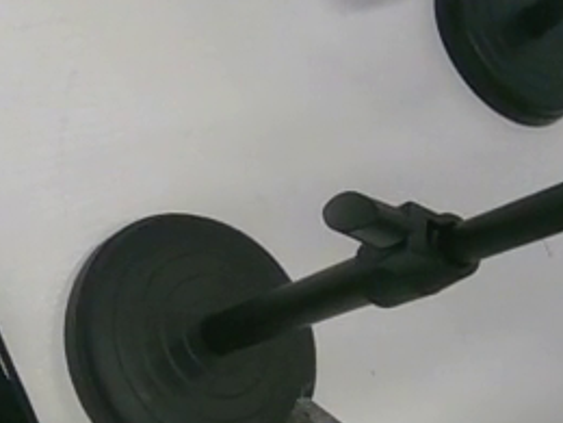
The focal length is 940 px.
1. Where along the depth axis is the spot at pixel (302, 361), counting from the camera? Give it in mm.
398 millimetres
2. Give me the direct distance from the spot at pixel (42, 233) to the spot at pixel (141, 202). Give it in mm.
51 millimetres
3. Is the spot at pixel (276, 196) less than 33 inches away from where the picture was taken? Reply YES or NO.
YES
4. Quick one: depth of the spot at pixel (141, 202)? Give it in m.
0.402 metres
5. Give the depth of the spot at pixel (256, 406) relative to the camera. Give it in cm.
37.4 centimetres
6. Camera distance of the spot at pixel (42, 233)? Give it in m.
0.368 metres
